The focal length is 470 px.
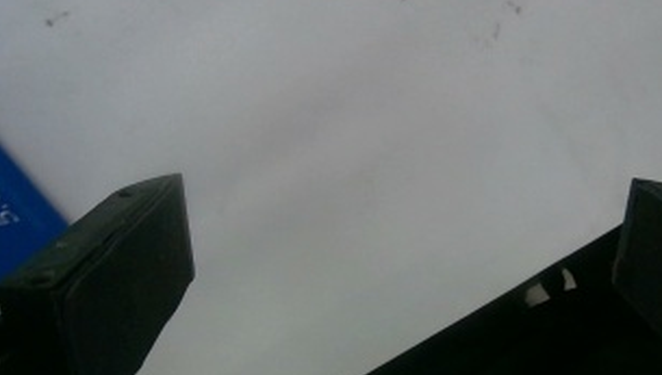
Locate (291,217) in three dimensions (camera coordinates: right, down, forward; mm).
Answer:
(-18, 14, 226)

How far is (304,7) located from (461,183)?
0.108 meters

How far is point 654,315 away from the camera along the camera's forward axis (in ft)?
0.271

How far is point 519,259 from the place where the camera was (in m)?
0.235

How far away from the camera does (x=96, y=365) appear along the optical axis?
2.72 inches

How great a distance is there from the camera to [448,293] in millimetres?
239

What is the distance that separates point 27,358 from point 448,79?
18.8 centimetres

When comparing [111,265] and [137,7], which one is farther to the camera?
[137,7]

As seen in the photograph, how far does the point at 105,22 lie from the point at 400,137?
13.8 centimetres

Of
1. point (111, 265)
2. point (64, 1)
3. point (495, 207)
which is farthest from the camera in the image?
point (495, 207)

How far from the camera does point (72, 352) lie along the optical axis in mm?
64

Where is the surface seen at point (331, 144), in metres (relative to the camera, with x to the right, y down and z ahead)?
(0.000, -0.020, 0.217)

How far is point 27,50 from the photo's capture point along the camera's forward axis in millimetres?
203

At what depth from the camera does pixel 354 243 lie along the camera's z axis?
230 millimetres

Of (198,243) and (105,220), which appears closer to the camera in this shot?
(105,220)

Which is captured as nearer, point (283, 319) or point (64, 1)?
point (64, 1)

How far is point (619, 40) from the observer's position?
0.207 m

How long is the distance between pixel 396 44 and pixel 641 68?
4.63 inches

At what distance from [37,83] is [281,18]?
109mm

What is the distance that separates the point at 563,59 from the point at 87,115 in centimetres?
21.6

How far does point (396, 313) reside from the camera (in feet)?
0.789

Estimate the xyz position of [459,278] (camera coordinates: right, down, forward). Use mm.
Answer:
(65, 46, 237)

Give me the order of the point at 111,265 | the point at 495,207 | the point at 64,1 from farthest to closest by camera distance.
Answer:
the point at 495,207 → the point at 64,1 → the point at 111,265
